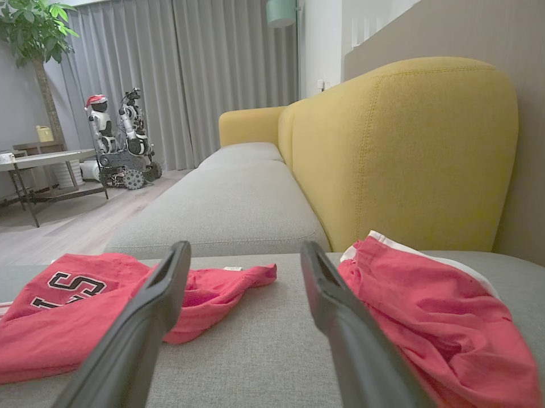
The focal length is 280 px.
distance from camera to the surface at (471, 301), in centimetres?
Approximately 27.3 centimetres.
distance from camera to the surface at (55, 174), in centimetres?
Approximately 289.5 centimetres.
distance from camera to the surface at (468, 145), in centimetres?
Approximately 52.7 centimetres.
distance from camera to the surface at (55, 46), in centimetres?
Approximately 262.6 centimetres.
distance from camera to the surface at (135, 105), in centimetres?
Approximately 271.7 centimetres.
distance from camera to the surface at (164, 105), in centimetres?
Approximately 346.7 centimetres.
